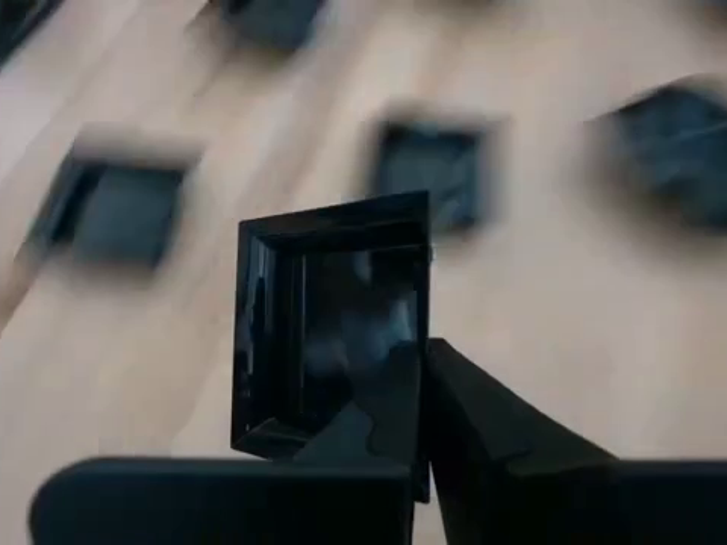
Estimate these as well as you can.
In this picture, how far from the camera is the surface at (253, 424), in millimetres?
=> approx. 117 mm
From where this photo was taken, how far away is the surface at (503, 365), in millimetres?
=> approx. 216 mm
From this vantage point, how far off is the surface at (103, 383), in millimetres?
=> approx. 206 mm
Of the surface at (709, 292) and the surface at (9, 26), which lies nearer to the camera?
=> the surface at (709, 292)
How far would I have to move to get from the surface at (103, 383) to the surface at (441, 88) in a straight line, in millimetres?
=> approx. 229 mm
